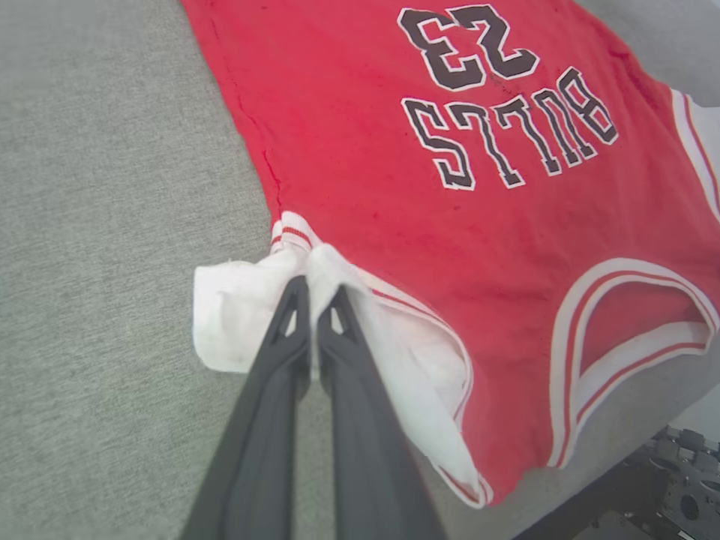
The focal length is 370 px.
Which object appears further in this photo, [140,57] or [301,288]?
[140,57]

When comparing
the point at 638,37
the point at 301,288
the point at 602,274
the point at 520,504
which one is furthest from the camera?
the point at 638,37

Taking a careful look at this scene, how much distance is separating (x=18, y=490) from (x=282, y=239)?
148mm

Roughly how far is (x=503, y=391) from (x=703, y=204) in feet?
0.69

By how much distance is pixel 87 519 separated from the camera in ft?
0.45

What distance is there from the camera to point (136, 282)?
0.534ft

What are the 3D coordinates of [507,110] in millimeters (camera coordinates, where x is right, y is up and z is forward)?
(99, 107, 249)

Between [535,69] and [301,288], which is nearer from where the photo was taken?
[301,288]

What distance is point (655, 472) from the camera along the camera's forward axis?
0.41 m

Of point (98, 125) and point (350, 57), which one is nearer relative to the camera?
point (98, 125)

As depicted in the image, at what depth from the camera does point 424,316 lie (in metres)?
0.18

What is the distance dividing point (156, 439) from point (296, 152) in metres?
0.15

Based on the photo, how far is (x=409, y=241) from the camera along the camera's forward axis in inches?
7.73

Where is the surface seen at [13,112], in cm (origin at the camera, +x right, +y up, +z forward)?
(-18.8, 8.6, 17.7)

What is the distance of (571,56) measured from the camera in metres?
0.29

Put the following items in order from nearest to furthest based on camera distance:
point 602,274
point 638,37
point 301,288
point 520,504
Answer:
point 301,288 → point 520,504 → point 602,274 → point 638,37

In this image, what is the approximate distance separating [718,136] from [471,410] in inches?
11.72

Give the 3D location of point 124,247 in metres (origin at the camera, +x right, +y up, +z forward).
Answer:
(-0.112, 0.011, 0.166)

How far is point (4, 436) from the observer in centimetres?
13.4

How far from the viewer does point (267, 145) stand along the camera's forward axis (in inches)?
7.80

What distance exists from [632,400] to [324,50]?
28.4cm

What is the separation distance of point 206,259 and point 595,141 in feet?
0.86

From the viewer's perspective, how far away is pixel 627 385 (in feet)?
0.71
